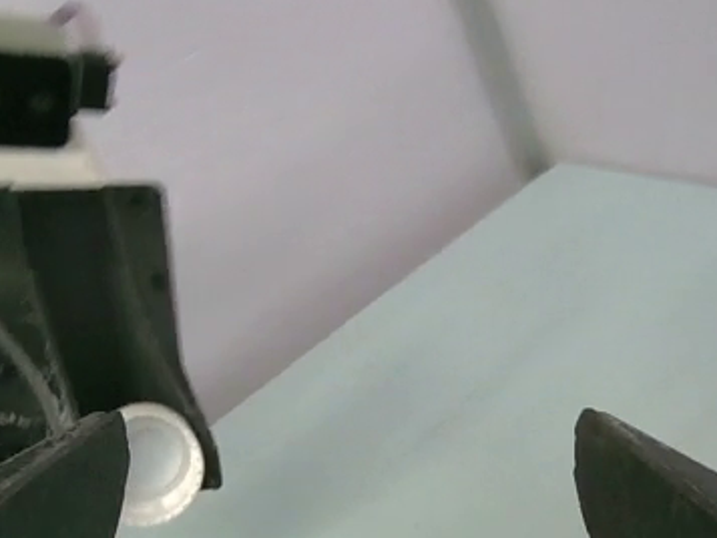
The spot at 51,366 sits 9in from the camera.
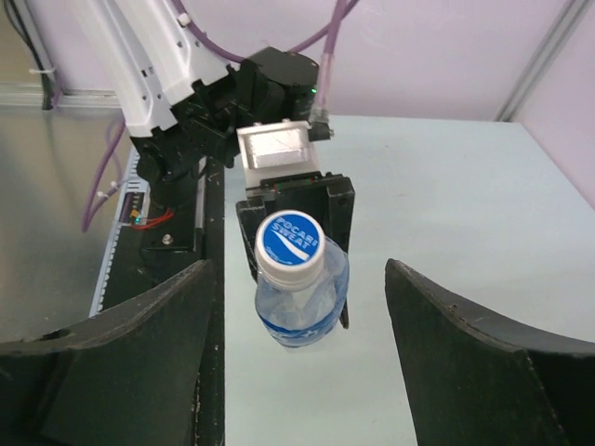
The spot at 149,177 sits 19in from the camera.
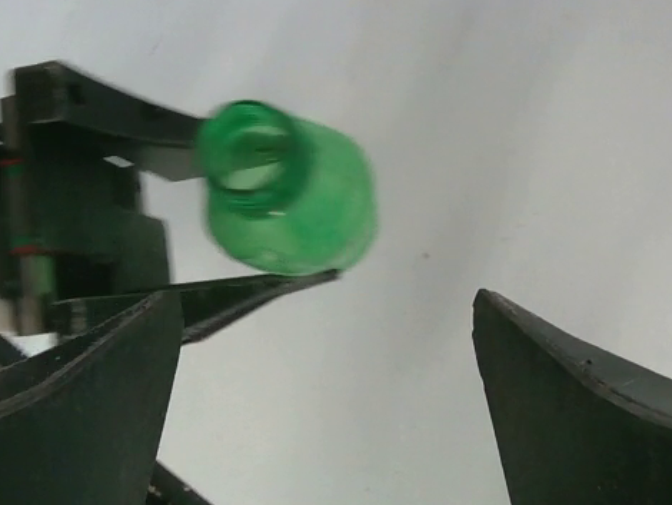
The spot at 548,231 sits 16in from the camera.
